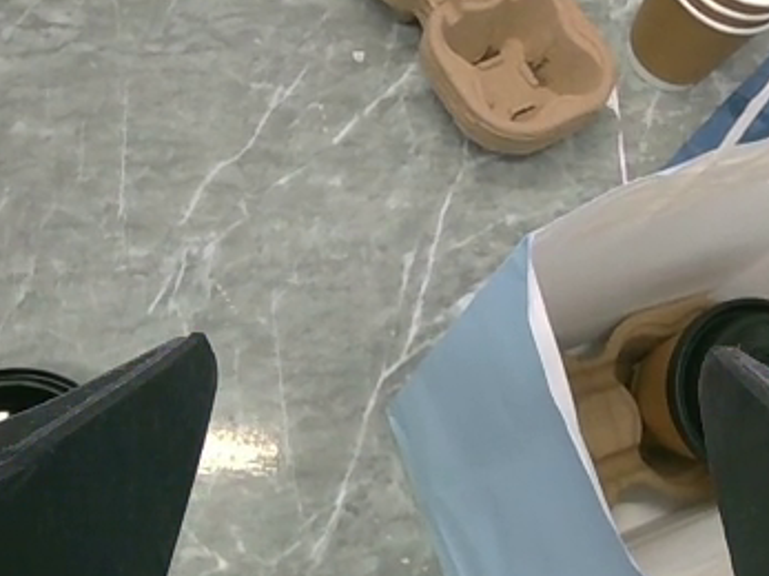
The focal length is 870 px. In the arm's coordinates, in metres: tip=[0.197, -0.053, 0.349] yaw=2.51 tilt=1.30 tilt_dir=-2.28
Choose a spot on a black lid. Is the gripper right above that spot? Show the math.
Black lid: pixel (765, 331)
Going straight down, the gripper lands at: (301, 542)
Offset right in the image ≈ 0.199 m
Offset up in the image ≈ 0.092 m
Image right, in the arm's axes = (cos(yaw), sin(yaw)) = (cos(2.51), sin(2.51)) = (-0.807, 0.590)
Image up, in the arm's axes = (-sin(yaw), cos(yaw)) = (-0.590, -0.807)
Move = offset right * image right + offset up * image up = 0.199 * (-0.807, 0.590) + 0.092 * (-0.590, -0.807) = (-0.215, 0.043) m
New position = tip + move = (0.197, -0.053) + (-0.215, 0.043) = (-0.018, -0.010) m
Distance to move = sqrt((-0.215)^2 + 0.043^2) = 0.219 m
Lined up (within 0.02 m)? 0.219 >= 0.02, so no
